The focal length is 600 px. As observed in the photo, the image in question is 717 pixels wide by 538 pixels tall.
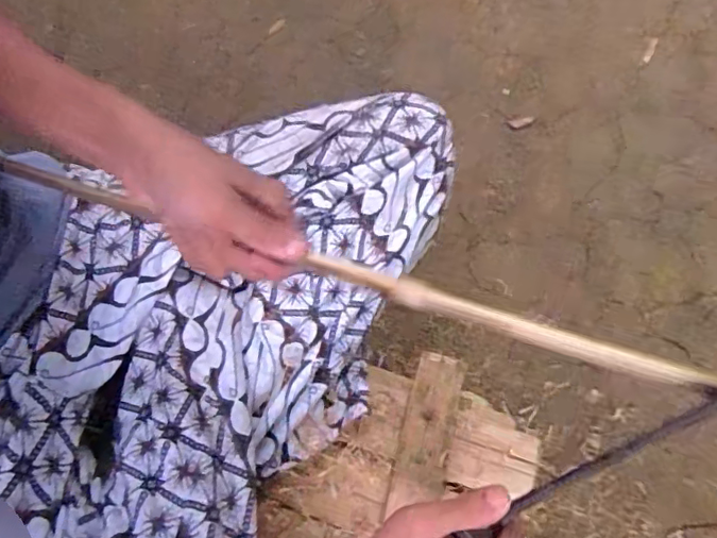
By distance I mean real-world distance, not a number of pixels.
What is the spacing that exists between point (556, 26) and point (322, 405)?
131.7 centimetres

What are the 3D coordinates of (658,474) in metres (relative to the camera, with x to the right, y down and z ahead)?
(0.516, 0.355, 1.053)

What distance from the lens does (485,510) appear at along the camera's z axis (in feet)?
1.13

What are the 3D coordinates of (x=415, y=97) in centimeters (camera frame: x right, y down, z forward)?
(5.4, -16.4, 57.3)

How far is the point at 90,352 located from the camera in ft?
1.60

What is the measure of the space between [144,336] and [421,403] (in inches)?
10.22

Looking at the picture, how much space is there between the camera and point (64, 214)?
475mm

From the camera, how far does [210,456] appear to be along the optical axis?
0.47 m

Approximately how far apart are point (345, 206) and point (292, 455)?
232 mm

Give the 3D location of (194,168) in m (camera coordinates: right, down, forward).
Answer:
(-0.090, -0.055, 0.324)

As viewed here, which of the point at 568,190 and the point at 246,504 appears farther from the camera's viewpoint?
the point at 568,190

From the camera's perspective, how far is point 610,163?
132.2 centimetres

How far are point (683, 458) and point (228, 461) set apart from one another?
35.93 inches

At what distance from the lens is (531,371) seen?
1.12 meters

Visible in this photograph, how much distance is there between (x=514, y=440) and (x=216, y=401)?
10.94 inches

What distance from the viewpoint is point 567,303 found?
1180 millimetres

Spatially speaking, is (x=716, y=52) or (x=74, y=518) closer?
(x=74, y=518)

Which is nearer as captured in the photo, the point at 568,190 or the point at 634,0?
the point at 568,190

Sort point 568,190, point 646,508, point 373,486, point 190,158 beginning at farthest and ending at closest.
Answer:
point 568,190, point 646,508, point 373,486, point 190,158

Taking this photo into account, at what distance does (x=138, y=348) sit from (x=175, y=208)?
0.22 meters

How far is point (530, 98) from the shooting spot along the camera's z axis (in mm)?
1364

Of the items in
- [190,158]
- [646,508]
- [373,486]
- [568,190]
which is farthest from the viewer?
[568,190]

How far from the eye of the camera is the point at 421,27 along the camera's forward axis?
1.47m
